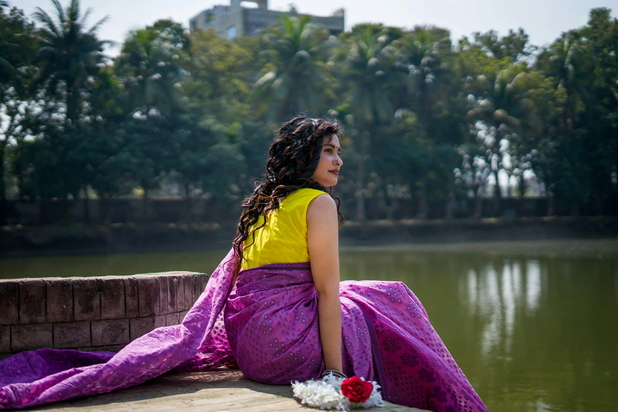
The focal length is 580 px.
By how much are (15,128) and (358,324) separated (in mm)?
19361

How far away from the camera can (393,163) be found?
79.7 feet

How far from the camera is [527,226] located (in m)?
23.4

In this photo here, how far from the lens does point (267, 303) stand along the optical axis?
6.73 feet

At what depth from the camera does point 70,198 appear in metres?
20.9

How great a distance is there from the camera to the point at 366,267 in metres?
12.2

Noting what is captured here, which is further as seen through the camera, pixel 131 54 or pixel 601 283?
pixel 131 54

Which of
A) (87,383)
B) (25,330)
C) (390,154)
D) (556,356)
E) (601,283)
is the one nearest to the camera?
(87,383)

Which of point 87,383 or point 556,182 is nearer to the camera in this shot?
point 87,383

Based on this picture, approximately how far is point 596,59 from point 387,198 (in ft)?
36.7

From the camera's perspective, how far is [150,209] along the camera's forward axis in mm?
22781

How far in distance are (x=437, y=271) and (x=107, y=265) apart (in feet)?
24.7

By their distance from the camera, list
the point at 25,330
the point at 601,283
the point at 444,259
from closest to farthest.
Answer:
the point at 25,330, the point at 601,283, the point at 444,259

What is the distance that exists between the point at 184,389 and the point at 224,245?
18584 mm

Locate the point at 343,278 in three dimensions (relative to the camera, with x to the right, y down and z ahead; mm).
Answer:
(607, 1289, 10305)

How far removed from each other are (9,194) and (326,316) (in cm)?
3050

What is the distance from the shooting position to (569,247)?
699 inches

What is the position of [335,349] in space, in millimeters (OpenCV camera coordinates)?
(90, 489, 1985)

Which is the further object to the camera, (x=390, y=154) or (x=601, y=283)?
(x=390, y=154)

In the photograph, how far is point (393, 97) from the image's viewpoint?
84.1ft

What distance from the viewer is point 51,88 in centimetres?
1897

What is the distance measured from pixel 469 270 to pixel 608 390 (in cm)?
755

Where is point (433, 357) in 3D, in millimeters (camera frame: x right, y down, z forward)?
(444, 544, 2078)
